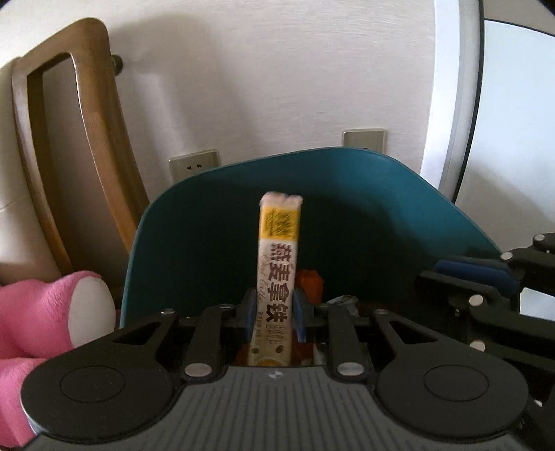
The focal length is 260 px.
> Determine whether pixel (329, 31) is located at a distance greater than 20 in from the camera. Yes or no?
no
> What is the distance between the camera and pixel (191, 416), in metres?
approx. 0.043 m
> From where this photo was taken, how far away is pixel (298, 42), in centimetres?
approx. 29.5 cm
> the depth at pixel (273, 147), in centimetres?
approx. 38.3 cm
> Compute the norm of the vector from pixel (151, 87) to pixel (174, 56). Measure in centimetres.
approx. 5.5 cm
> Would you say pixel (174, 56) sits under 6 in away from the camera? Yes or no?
no
